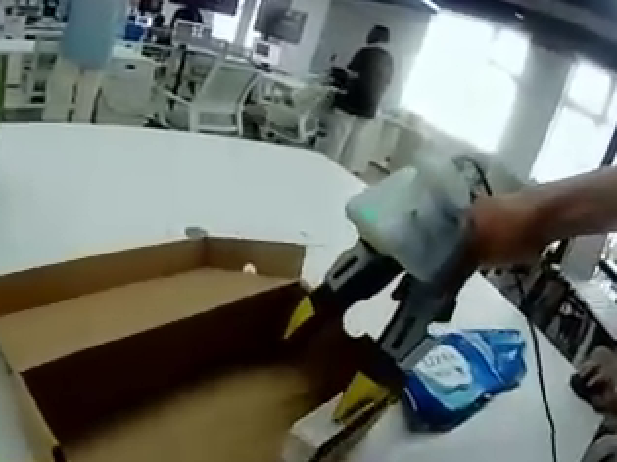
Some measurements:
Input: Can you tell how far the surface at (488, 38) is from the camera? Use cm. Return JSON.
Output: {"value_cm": 436.8}
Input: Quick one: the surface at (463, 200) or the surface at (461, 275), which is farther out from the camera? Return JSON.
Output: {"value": "surface at (461, 275)"}
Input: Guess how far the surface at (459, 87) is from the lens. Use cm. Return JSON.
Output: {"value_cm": 471.0}
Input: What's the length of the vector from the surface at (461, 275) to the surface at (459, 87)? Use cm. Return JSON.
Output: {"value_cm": 511.9}
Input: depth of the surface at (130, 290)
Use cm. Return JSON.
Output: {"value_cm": 39.5}
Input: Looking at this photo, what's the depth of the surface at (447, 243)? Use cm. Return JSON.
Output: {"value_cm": 25.3}
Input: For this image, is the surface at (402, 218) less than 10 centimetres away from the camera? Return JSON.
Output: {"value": false}
